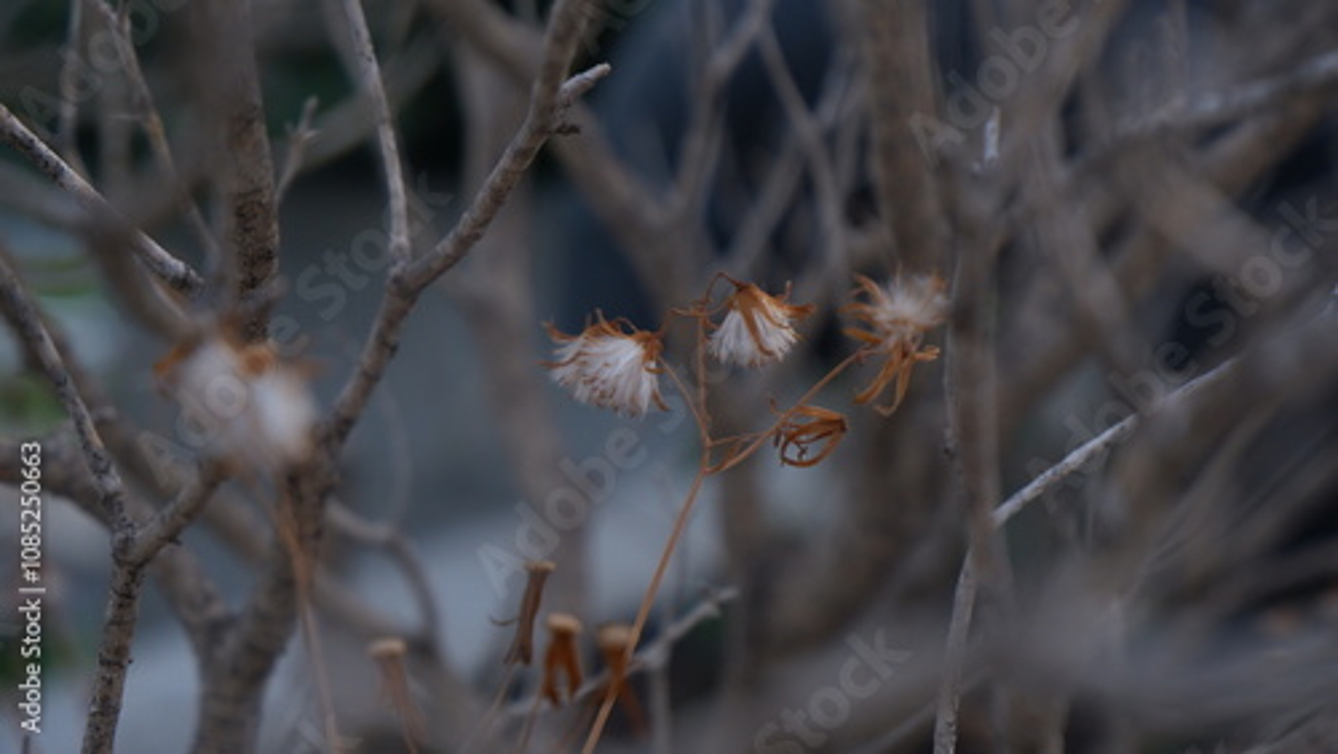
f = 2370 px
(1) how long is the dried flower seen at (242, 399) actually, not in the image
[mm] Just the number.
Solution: 18
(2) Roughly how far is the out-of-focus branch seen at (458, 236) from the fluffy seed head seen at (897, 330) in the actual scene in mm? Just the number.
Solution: 50
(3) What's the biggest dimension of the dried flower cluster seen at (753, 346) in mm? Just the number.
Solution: 45
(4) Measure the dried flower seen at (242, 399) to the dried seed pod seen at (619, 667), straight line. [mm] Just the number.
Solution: 57
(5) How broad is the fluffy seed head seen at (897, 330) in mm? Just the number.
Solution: 11
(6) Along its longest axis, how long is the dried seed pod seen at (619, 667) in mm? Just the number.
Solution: 13
